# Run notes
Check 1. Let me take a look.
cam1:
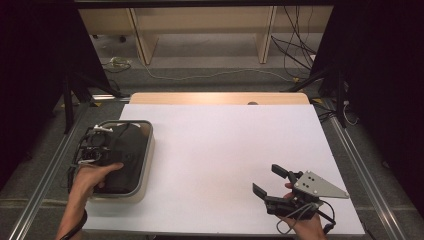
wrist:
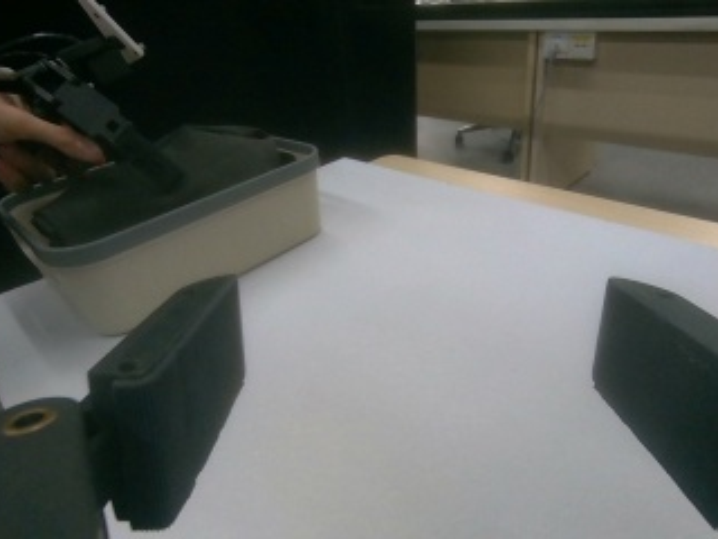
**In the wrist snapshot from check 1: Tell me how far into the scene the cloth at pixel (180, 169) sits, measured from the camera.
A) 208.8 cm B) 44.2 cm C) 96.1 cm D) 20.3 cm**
B)

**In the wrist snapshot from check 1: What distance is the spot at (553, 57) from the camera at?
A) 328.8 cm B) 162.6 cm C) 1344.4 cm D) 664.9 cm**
B)

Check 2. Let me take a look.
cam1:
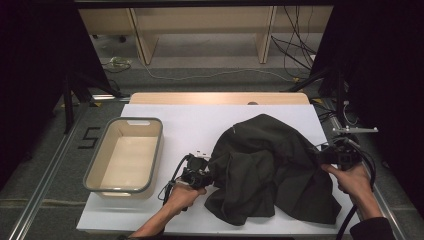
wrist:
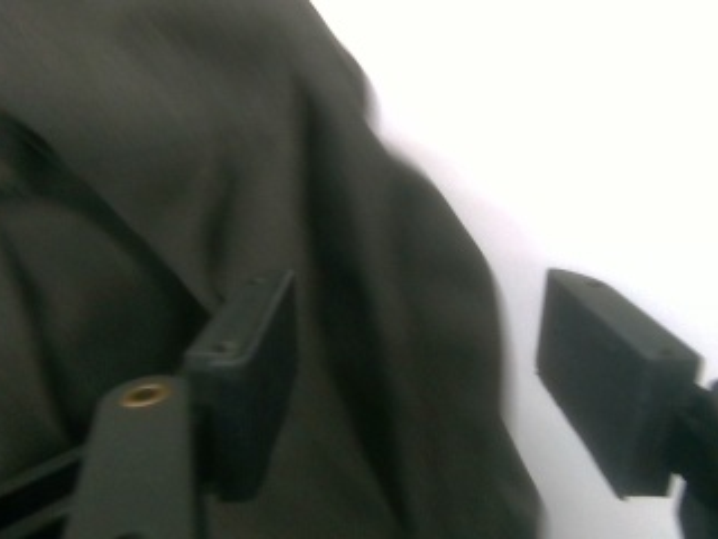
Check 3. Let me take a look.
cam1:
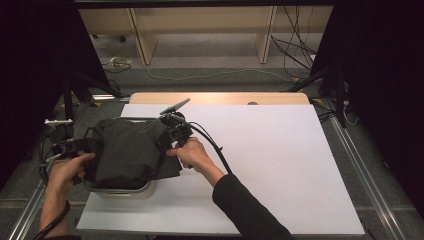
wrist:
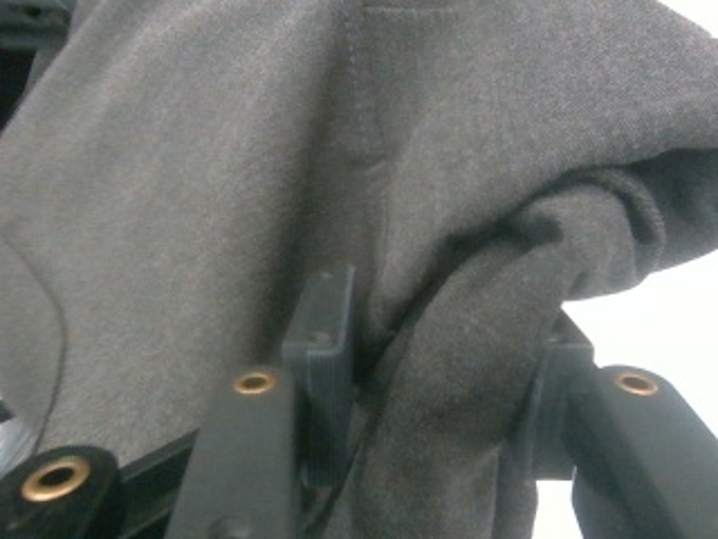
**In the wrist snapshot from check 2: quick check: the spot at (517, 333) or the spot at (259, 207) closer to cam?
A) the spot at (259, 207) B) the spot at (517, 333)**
A)

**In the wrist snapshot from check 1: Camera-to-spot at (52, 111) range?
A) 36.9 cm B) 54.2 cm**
A)

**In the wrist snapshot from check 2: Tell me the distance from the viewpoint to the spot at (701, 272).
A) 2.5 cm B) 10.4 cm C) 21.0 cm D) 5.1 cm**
C)

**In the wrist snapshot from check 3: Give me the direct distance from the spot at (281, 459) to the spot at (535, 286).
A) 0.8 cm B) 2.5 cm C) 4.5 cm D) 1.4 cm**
C)

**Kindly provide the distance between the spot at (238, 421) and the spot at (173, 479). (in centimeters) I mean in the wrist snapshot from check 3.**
1.2 cm.

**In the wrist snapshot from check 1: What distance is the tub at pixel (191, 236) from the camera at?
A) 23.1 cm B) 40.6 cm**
B)

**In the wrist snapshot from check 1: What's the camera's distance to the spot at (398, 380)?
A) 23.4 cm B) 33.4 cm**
B)

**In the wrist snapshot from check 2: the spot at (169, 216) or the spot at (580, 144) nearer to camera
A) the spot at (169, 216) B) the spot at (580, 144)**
A)

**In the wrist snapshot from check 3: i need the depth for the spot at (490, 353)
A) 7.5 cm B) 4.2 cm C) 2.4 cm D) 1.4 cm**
A)

